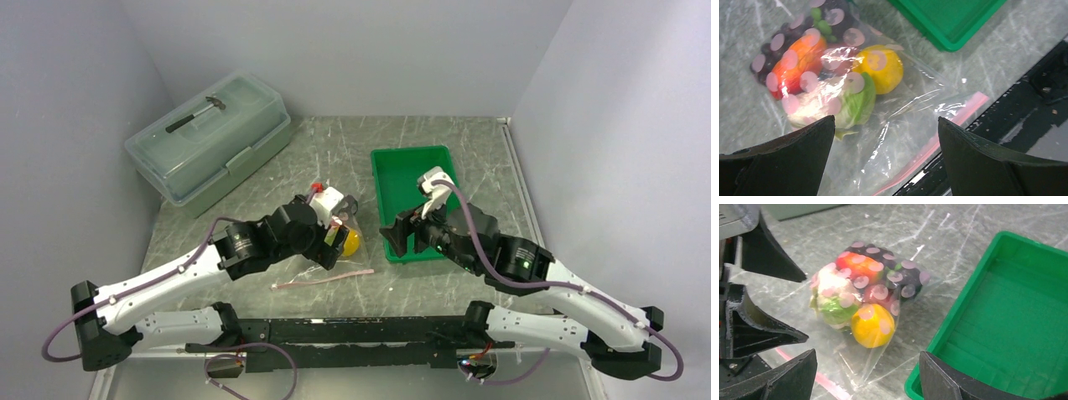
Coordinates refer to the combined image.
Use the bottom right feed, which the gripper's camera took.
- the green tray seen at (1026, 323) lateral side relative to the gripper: right
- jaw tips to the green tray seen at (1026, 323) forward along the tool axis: 20.0 cm
